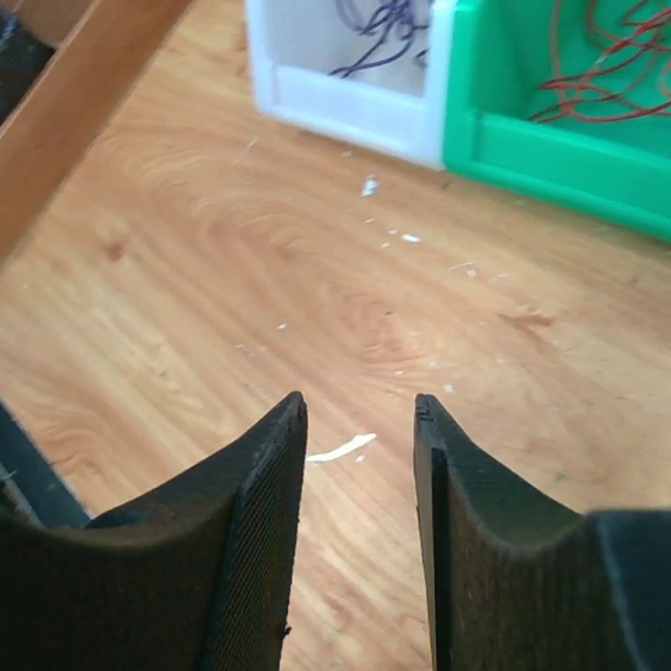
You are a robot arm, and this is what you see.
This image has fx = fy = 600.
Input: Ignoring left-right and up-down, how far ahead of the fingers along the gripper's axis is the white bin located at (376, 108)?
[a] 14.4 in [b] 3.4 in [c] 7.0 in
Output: [c] 7.0 in
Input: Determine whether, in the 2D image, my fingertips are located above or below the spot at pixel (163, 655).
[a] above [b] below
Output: [a] above
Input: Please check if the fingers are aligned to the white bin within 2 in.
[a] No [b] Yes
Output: [b] Yes
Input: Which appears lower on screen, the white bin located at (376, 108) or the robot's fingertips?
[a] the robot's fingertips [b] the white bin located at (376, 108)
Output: [a] the robot's fingertips
